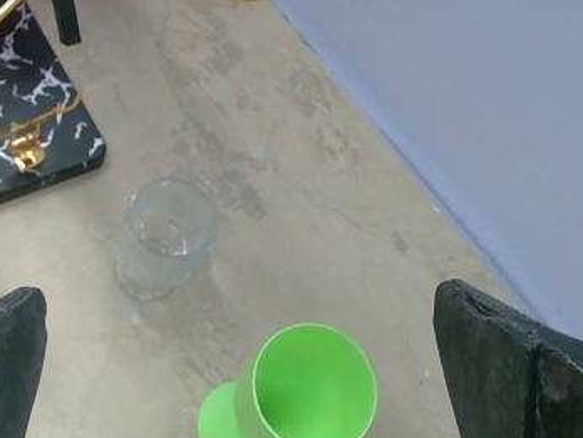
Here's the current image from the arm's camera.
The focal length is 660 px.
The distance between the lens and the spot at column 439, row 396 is 63.5 cm.
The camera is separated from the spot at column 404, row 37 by 69.2 cm.
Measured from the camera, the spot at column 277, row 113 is 71.0 cm away.
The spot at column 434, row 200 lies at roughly 73.7 cm from the camera.
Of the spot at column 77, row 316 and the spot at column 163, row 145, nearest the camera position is the spot at column 77, row 316.
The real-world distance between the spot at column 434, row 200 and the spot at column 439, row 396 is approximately 21.5 cm.
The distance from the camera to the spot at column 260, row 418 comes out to 39.5 cm.
